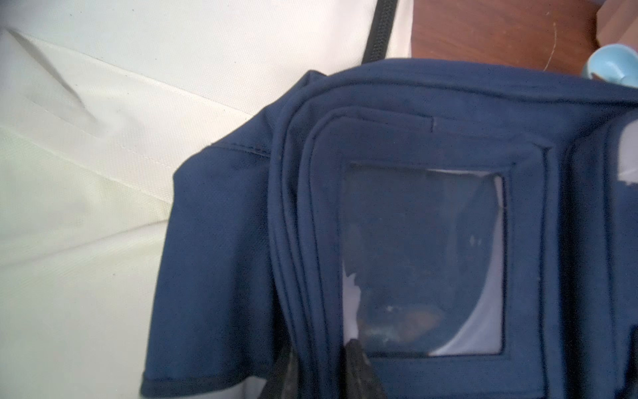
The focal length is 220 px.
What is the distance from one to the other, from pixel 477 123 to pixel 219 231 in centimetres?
14.4

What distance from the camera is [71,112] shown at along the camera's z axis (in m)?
0.134

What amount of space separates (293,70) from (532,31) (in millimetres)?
261

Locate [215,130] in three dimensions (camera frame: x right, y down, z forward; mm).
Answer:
(-65, -44, 140)

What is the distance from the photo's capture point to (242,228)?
0.109 m

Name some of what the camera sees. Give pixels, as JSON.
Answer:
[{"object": "clear window pocket", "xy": [421, 255]}]

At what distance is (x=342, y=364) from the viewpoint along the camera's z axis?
3.30 inches

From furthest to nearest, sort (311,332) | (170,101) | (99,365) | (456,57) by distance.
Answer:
(456,57)
(170,101)
(99,365)
(311,332)

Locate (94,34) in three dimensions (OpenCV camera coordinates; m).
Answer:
(-0.146, -0.104, 0.145)

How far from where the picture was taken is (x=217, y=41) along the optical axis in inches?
6.02

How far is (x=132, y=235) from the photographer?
0.409 ft

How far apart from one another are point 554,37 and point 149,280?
0.408 meters

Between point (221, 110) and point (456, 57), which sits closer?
point (221, 110)

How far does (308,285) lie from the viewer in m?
0.093

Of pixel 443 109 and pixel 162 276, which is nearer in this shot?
pixel 162 276

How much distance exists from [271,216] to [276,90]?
9.2 cm

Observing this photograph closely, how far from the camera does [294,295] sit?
0.091 meters

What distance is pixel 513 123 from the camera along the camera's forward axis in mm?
123
